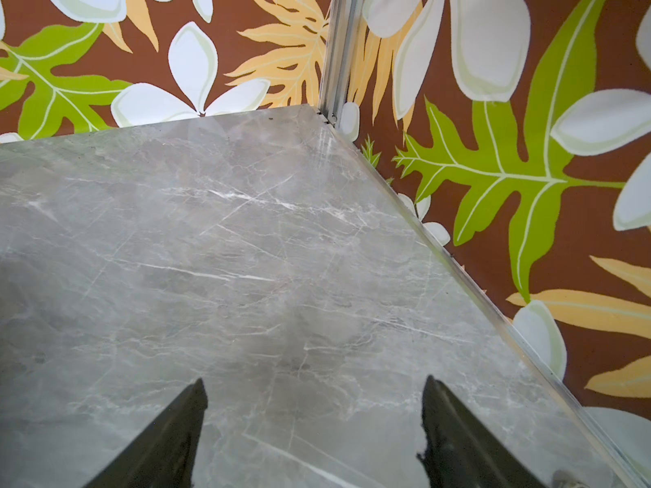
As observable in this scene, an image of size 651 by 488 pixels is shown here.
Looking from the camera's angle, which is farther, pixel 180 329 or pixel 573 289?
pixel 573 289

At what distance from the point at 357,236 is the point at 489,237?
0.15 metres

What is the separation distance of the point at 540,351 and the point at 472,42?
0.31 meters

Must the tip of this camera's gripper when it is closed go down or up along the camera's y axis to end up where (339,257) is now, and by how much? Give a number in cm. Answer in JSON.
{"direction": "up", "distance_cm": 3.8}

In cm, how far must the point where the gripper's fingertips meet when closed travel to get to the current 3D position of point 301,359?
13.0

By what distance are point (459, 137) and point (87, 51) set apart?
447 millimetres

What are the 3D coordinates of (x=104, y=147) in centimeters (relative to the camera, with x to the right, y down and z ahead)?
(-27.9, -11.3, 32.6)

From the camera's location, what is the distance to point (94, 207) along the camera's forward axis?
271mm

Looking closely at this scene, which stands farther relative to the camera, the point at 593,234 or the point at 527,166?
the point at 527,166

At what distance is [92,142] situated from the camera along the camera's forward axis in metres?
0.33

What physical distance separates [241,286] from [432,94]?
30.3 cm

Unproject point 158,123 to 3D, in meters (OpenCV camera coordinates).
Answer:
(-0.237, -0.159, 0.372)

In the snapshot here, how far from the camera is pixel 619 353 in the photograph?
248 mm

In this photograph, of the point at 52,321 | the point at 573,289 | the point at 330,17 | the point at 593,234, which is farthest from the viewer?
the point at 330,17

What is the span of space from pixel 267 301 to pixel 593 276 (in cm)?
28.0

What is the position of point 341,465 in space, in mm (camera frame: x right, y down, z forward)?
(10, 137, 184)

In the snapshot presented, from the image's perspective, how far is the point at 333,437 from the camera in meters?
0.19

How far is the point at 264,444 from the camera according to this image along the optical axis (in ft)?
0.60

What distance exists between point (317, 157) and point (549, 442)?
1.147 feet

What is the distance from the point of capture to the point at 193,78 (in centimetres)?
38.2

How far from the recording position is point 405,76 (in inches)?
14.43

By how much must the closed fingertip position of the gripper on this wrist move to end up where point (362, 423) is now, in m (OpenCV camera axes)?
(0.032, 0.070, 0.106)

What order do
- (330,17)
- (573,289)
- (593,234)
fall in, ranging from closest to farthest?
1. (593,234)
2. (573,289)
3. (330,17)

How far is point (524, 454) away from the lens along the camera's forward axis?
208mm

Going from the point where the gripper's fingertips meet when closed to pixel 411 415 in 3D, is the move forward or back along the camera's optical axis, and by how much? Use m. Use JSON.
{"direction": "forward", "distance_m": 0.115}

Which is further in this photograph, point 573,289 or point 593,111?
point 573,289

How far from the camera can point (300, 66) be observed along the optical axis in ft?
1.47
